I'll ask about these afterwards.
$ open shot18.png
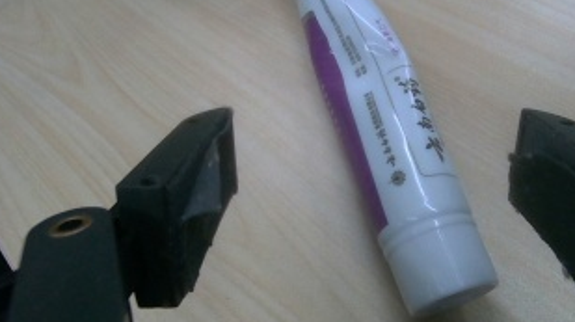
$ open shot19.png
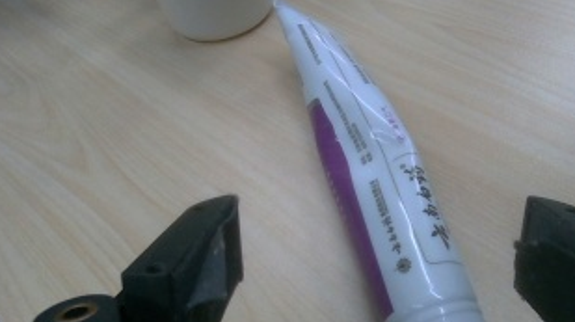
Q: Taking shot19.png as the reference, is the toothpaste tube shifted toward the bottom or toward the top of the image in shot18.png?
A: Toward the top
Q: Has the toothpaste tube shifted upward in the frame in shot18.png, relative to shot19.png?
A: Yes
